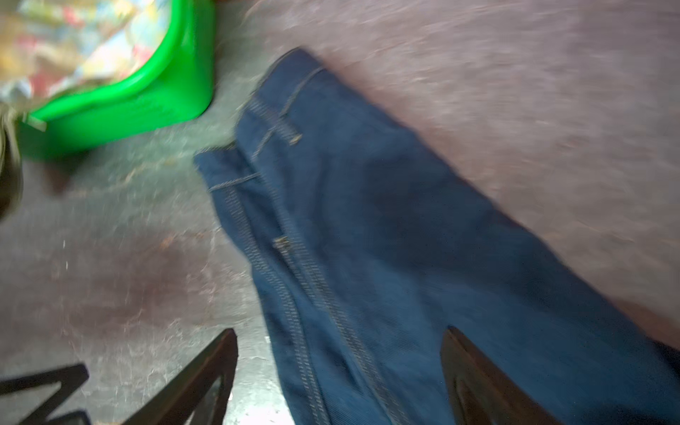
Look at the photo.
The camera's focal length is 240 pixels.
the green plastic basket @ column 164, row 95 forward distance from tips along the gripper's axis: 221 mm
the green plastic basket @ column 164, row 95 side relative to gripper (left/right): left
